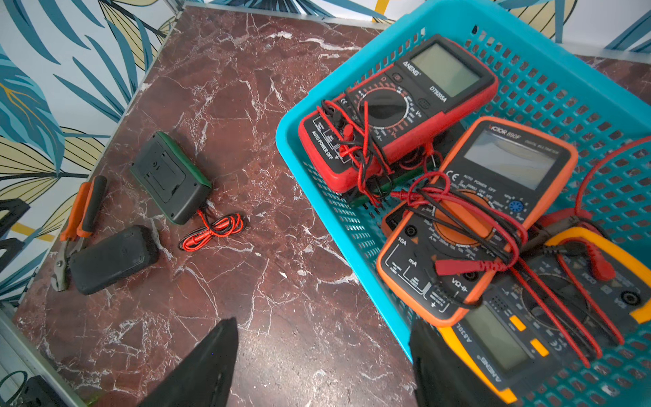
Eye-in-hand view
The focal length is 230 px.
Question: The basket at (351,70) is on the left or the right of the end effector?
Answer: Should be right.

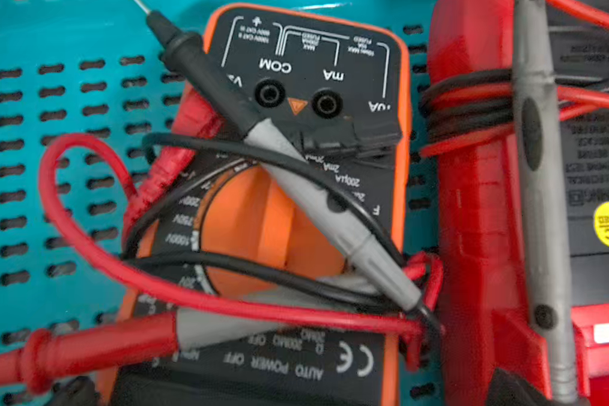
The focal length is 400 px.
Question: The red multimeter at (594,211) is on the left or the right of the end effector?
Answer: Should be right.

